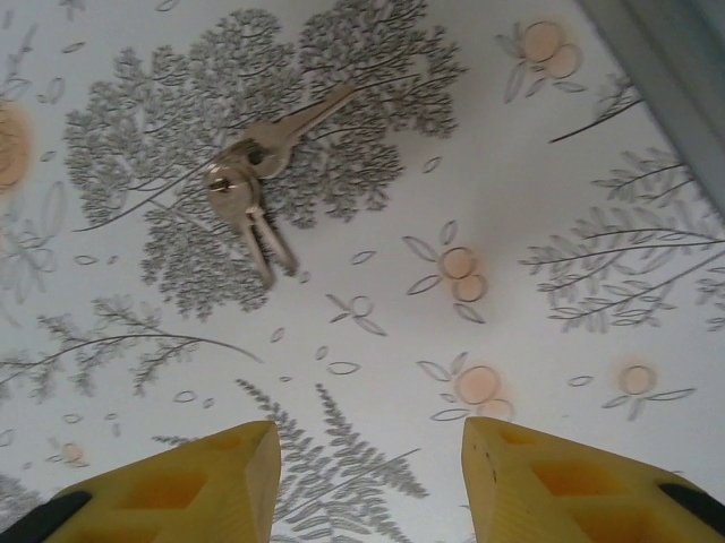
> Suppose a toss meant for the grey metal rail seen at [668, 57] hit the keys seen at [252, 170] instead. Did it go wide to the left or right of the target, as seen by the camera?
left
> For a person standing opposite the camera and facing it, which side of the grey metal rail seen at [668, 57] is the keys seen at [252, 170] on from their point of view, right or left?
right
